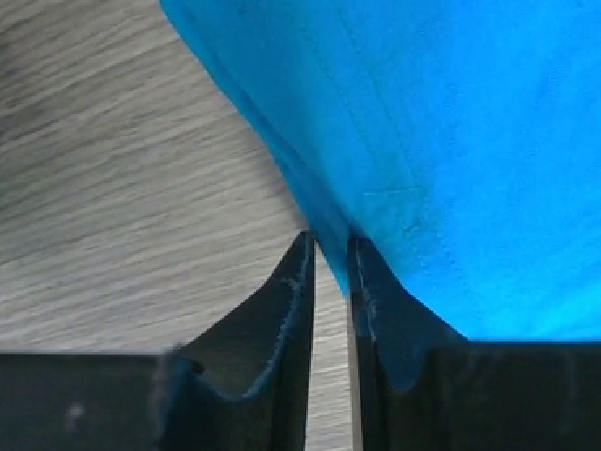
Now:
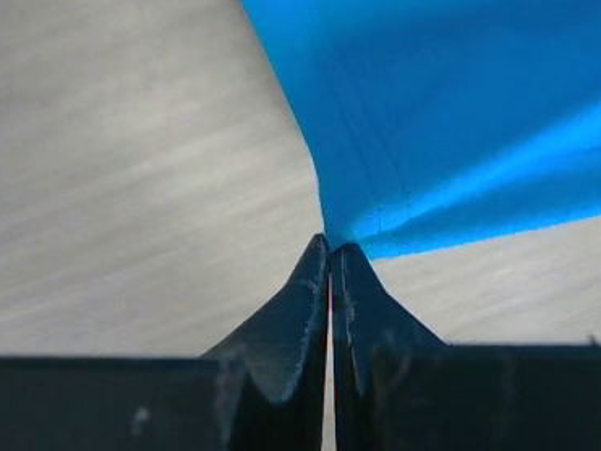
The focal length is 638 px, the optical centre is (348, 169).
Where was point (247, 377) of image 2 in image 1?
on the gripper
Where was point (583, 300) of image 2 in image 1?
out of view
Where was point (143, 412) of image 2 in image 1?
on the gripper
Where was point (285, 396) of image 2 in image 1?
on the gripper
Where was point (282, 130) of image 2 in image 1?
hidden
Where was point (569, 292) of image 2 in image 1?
out of view
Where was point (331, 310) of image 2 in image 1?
on the gripper
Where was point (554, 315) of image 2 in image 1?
out of view
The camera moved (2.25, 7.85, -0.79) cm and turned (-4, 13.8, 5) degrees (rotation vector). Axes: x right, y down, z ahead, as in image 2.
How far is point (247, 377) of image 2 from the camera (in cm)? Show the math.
Match in image 1: it moves with the camera, so can't triangulate
Estimated depth ≈ 3.8 cm
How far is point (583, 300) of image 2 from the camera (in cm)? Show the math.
Match in image 1: out of view, so can't triangulate
Estimated depth ≈ 29.6 cm
